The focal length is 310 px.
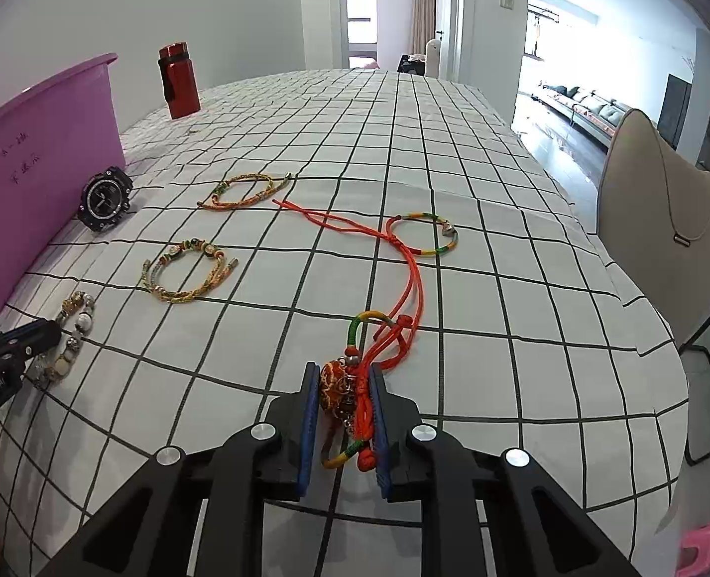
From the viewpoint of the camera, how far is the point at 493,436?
4.47 inches

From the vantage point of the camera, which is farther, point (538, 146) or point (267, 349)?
point (538, 146)

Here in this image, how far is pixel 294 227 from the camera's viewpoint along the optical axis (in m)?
0.210

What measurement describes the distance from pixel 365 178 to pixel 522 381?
0.676 feet

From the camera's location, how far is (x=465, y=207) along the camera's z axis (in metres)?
0.232

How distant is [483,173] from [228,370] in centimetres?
29.0

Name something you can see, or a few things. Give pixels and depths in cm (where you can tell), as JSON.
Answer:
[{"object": "checked cloth", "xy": [439, 163], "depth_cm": 29.1}, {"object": "red bottle", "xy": [178, 80], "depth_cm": 46.7}, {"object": "orange cord necklace", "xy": [414, 272]}, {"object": "thin multicolour ring bracelet", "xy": [427, 233]}]

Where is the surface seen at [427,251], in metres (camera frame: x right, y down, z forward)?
(0.046, -0.023, 0.189)

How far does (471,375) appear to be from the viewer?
0.135 metres

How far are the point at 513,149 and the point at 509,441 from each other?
0.383 metres

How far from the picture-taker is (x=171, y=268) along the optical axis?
0.184 metres

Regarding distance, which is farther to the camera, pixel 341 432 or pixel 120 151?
pixel 120 151

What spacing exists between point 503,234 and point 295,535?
226 millimetres

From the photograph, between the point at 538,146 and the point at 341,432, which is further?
the point at 538,146

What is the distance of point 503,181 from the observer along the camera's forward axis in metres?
0.273

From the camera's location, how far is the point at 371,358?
0.422 ft

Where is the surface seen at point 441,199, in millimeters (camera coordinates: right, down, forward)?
(72, -73, 238)

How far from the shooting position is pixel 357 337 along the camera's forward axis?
5.88 inches
